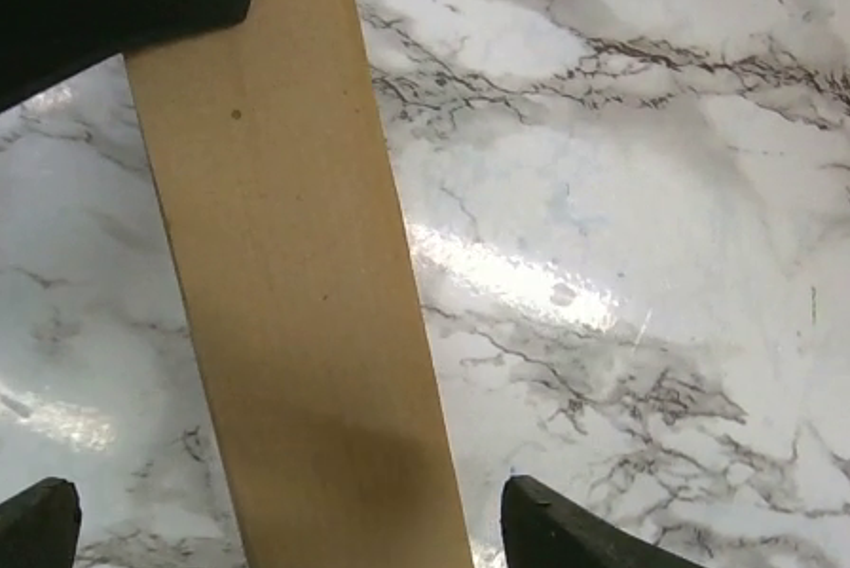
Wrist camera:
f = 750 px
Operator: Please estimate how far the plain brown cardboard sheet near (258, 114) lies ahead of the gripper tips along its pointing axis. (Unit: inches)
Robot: 2.5 in
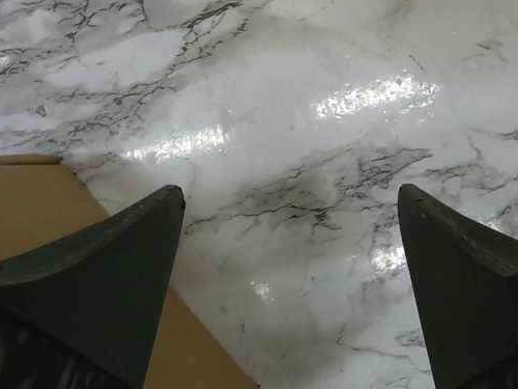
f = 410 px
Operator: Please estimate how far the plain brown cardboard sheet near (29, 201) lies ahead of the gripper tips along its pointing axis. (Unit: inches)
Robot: 0.3 in
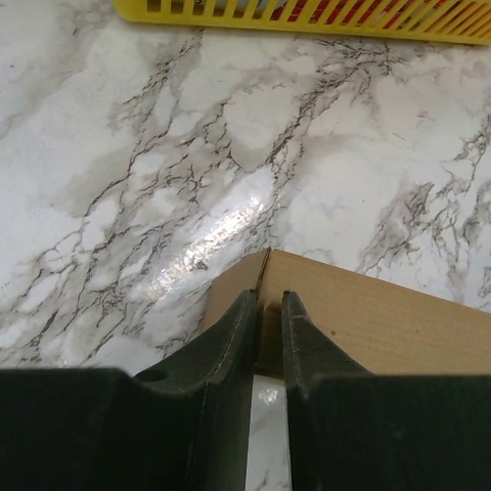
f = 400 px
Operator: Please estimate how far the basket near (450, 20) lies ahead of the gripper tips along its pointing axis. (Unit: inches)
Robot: 11.7 in
